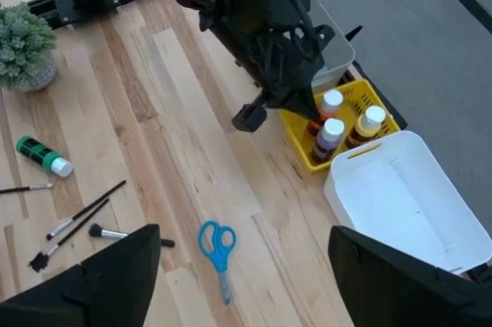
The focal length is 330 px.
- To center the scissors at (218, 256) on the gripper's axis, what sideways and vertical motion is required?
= 0.3 inches left, then 8.6 inches down
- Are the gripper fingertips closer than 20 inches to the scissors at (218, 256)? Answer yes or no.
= yes
